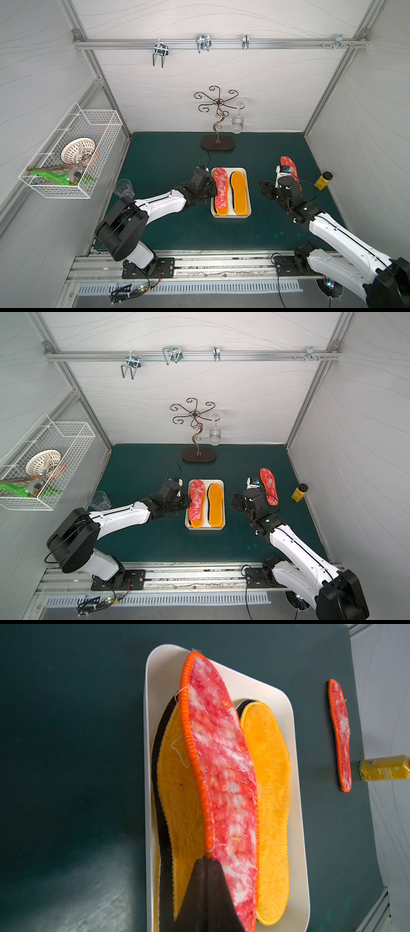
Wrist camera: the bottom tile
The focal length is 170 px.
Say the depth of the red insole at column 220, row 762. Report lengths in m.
0.122 metres.
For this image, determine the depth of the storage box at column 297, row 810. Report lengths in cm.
21.7 centimetres.
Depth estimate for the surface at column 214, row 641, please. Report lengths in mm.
208 millimetres.
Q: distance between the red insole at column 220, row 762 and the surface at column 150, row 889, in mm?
110 millimetres.
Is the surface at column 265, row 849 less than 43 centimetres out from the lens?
Yes.
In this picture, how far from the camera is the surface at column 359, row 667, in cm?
47.1 centimetres.
